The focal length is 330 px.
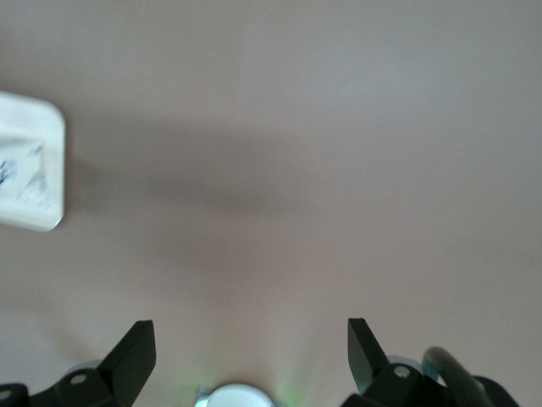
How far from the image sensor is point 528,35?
1.455 feet

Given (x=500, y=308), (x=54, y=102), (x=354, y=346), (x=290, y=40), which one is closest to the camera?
(x=354, y=346)

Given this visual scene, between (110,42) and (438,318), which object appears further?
(438,318)

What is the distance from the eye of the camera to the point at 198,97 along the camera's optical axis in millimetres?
506

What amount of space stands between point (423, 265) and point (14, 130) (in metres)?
0.725

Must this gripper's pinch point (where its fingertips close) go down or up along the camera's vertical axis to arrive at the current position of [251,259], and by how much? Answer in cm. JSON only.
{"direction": "down", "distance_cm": 3.6}

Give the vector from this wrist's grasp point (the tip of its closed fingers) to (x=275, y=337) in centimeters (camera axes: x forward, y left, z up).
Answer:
(46.5, -1.6, -19.6)

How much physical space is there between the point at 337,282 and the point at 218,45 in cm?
43.3

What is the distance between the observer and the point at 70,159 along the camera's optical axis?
1.817 feet

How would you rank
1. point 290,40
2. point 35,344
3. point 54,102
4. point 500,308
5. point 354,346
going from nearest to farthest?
point 354,346
point 290,40
point 54,102
point 500,308
point 35,344

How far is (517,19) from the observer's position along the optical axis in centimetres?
43.9

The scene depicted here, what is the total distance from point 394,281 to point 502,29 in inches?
16.01

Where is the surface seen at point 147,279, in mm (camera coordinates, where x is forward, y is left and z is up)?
(614, 236, -140)

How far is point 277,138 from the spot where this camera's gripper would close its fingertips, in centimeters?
38.7

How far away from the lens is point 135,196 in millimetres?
565

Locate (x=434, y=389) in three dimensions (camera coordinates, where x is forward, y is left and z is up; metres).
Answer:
(0.102, -0.051, -0.058)

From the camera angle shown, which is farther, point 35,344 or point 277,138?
point 35,344

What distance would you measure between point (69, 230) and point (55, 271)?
0.100 metres

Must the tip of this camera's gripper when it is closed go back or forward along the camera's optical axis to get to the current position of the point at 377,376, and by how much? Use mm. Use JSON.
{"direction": "back", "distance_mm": 58}

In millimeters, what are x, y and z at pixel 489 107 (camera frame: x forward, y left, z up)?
(474, -317, 142)

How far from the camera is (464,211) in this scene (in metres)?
0.523

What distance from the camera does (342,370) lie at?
0.638m

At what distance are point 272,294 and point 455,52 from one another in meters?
0.480

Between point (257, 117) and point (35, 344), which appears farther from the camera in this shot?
point (35, 344)

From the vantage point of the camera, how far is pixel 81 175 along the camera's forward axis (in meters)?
0.561

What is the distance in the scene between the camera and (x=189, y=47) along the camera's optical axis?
1.592ft

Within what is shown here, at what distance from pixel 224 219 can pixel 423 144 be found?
33.9 cm
